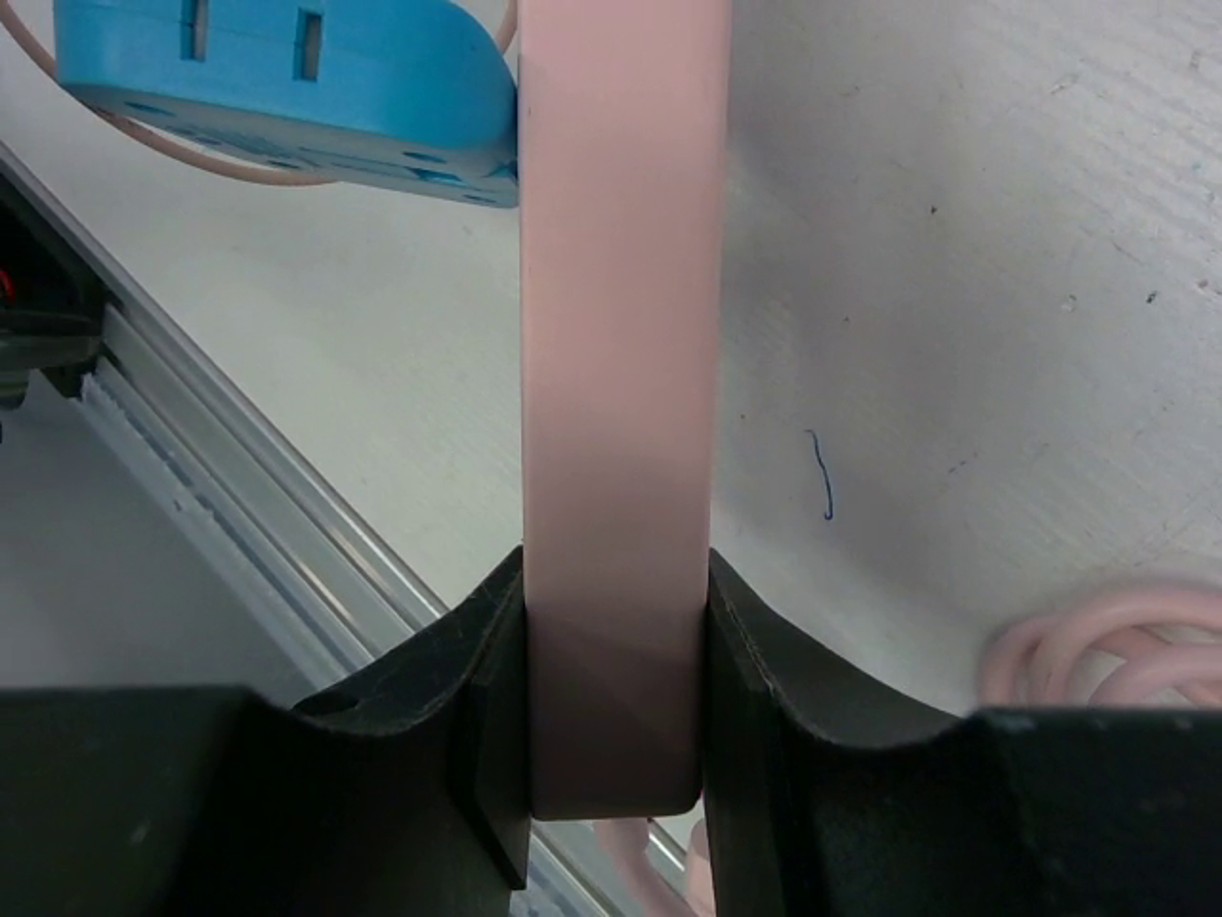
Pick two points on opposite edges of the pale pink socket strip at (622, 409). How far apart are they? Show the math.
Physical size ≈ 2.6 cm
Edges: (524, 409), (713, 409)
Size in pixels = 713 − 524 = 189 px
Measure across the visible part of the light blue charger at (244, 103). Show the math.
Physical size ≈ 5.3 cm
Edges: (88, 103), (514, 103)
Size in pixels = 514 − 88 = 426 px
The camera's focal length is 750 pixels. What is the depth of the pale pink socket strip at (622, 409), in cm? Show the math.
Distance from the camera = focal length × physical size / size in pixels = 750 × 2.6 / 189 = 10.3 cm
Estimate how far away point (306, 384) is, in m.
0.29
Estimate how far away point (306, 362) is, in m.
0.29
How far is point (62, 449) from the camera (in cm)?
40.8
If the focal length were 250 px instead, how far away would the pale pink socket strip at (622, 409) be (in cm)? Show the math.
Distance from the camera = focal length × physical size / size in pixels = 250 × 2.6 / 189 = 3.4 cm
